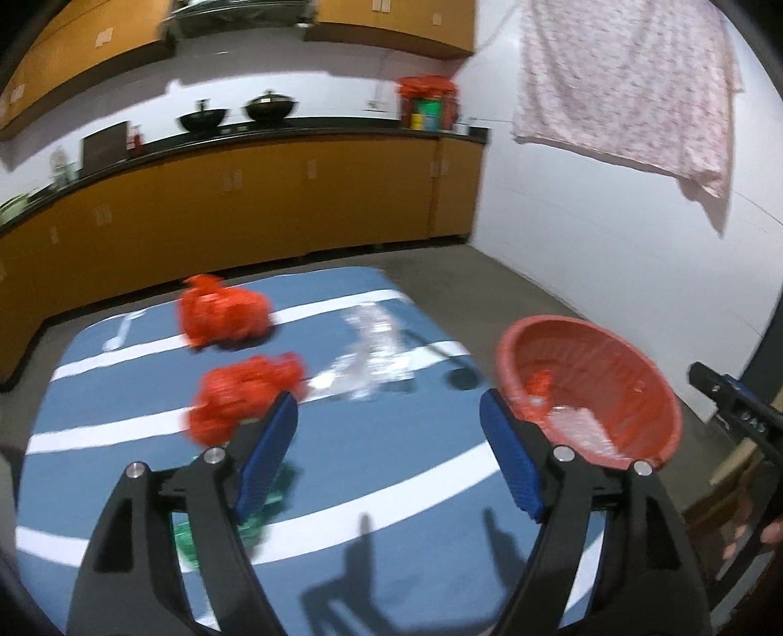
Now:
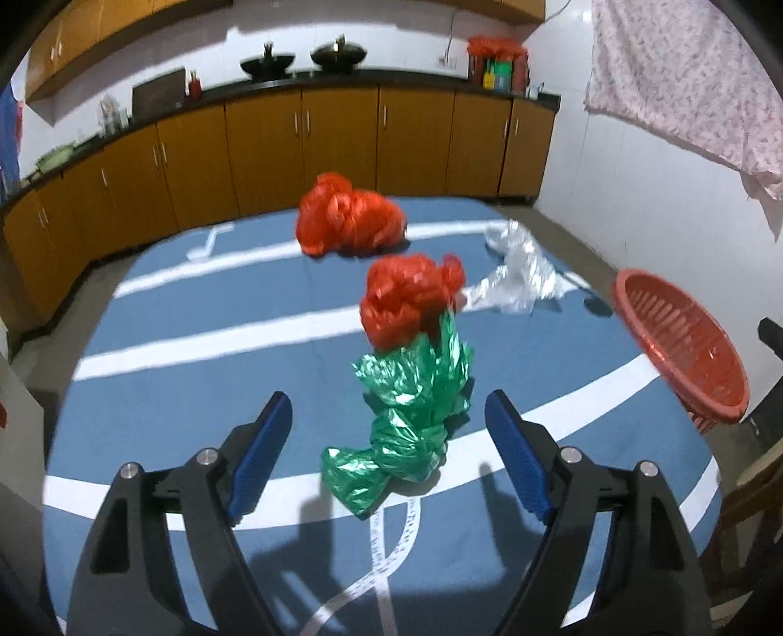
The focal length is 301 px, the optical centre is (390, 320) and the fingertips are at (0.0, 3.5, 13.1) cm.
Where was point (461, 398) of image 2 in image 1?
[275, 491]
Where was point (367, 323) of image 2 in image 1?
[192, 431]
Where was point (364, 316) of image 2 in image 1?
[191, 425]
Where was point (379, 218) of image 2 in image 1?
[240, 316]
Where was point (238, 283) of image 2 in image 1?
[136, 375]
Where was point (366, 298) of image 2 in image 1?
[193, 409]
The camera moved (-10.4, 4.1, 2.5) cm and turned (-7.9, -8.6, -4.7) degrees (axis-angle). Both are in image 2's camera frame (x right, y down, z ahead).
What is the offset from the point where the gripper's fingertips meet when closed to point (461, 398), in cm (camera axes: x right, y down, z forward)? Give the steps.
Same point in image 1: (275, 491)
Lens distortion: too large to triangulate
Depth by eye ≈ 16.8 cm
Right of the camera ≈ 4.2 cm
Down from the camera ≈ 4.6 cm
From the fingertips = (right, down, depth) − fingertips = (4.2, 4.6, 16.8) − (0.0, 3.5, 13.1) = (4.2, 1.1, 3.7) cm
Between the fingers? no
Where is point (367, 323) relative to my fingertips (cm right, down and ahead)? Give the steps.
Same point in image 1: (192, 431)
Lens distortion: too large to triangulate
Depth by eye ≈ 17.3 cm
Right of the camera = (x − centre x) × depth ÷ focal length = (367 − 390) × 17.3 ÷ 301 = -1.3 cm
Down from the camera = (y − centre y) × depth ÷ focal length = (323 − 320) × 17.3 ÷ 301 = 0.2 cm
From the fingertips = (right, down, depth) − fingertips = (-1.3, 0.2, 17.3) − (0.0, 3.5, 13.1) = (-1.3, -3.3, 4.2) cm
Between the fingers? no
